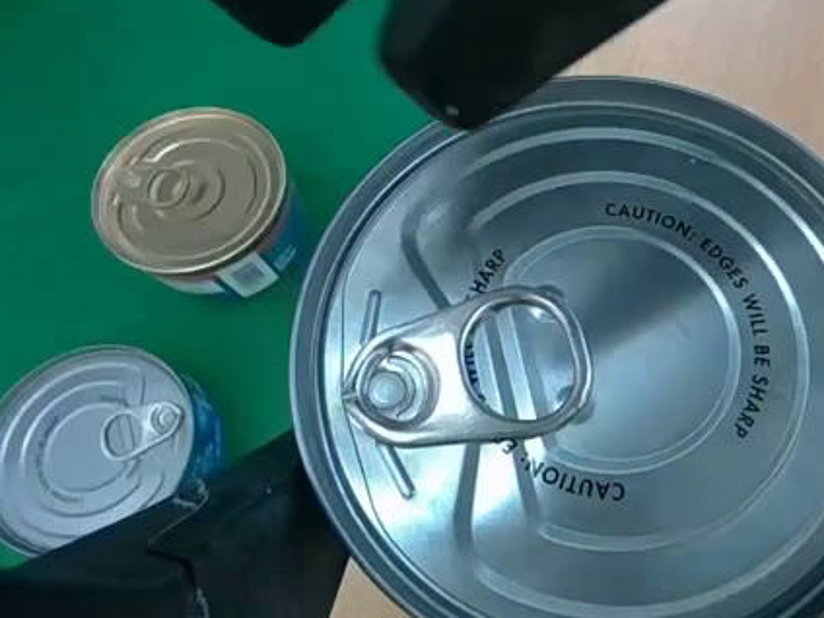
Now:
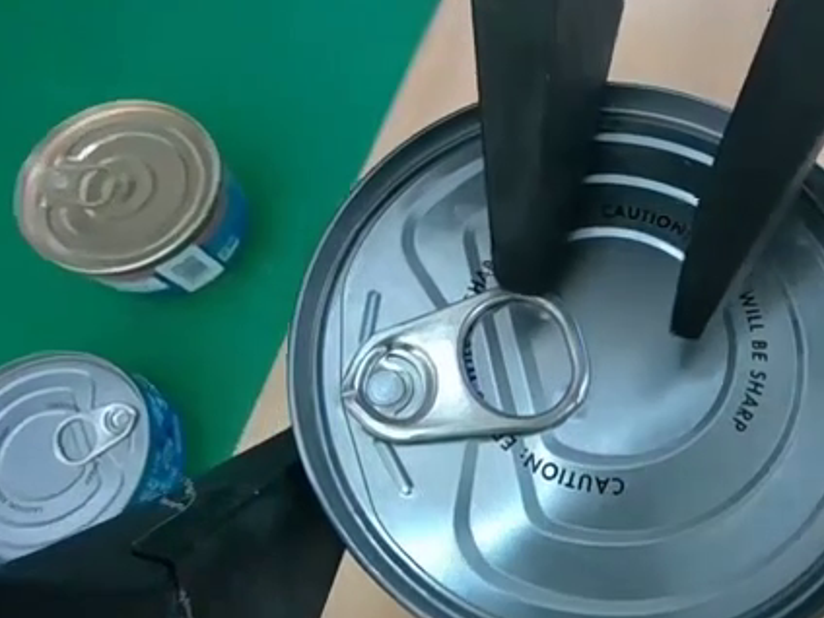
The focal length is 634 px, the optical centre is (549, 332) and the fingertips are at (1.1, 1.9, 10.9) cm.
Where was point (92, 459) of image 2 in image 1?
[135, 456]
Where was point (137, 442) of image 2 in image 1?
[180, 442]
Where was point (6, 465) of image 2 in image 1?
[53, 454]
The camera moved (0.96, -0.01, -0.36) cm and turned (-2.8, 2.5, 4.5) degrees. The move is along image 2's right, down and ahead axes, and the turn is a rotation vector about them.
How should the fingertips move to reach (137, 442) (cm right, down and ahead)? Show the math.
Same point in image 1: (180, 442)
Lens distortion: small, but the parallax is too slight for a reliable depth
Depth by eye ≈ 25.4 cm
Right of the camera ≈ -16.7 cm
Down from the camera ≈ 4.5 cm
Offset = (right, down, depth) − fingertips = (-16.7, 4.5, 25.4) − (1.1, 1.9, 10.9) = (-17.8, 2.6, 14.5) cm
Between the fingers? no
